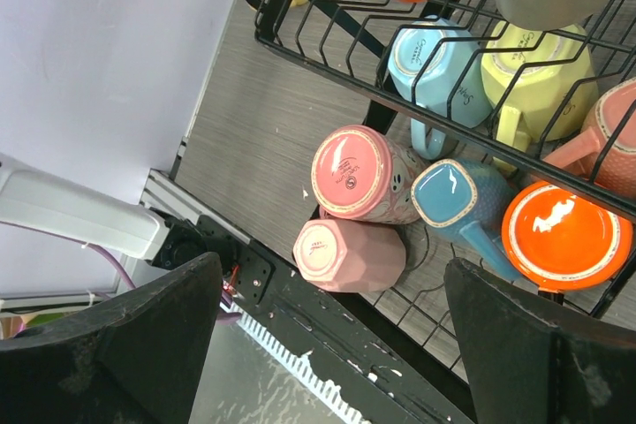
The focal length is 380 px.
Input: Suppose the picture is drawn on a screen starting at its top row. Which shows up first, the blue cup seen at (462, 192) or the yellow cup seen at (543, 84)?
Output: The yellow cup
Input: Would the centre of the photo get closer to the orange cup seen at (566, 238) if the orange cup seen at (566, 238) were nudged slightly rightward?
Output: No
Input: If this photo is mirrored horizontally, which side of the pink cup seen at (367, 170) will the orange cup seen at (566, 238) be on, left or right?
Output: Left
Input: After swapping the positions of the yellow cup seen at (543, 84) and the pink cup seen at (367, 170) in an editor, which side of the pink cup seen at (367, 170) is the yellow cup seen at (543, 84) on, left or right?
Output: Left
